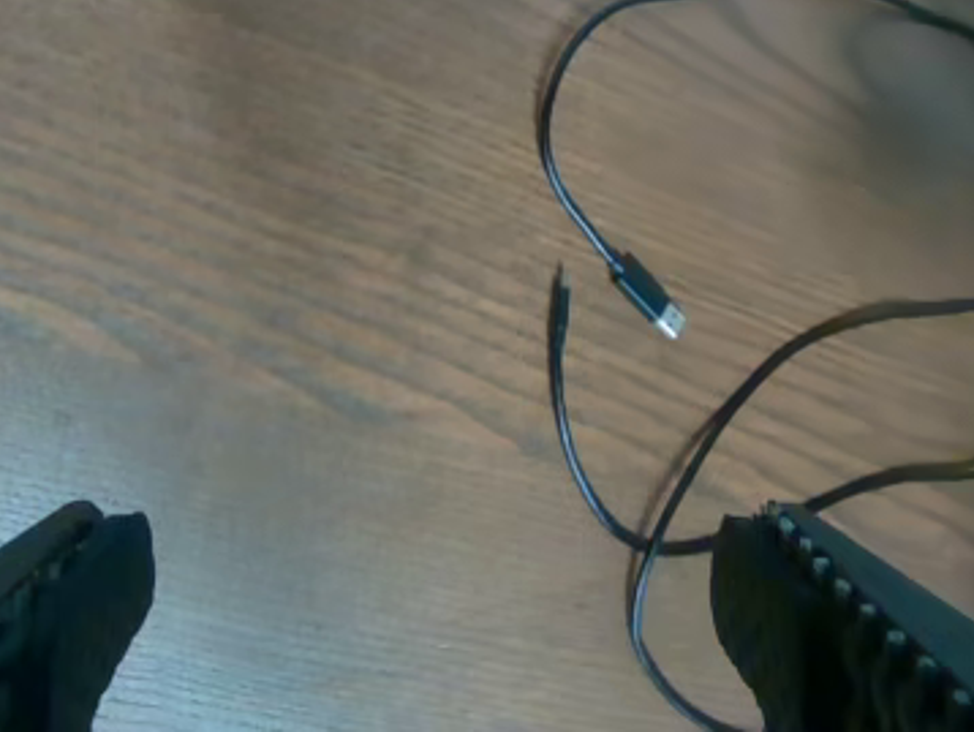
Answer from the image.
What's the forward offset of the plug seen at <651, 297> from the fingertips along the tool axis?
28.2 centimeters
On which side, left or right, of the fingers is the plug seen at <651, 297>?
right
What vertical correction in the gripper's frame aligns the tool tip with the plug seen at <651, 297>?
down 12.8 centimeters
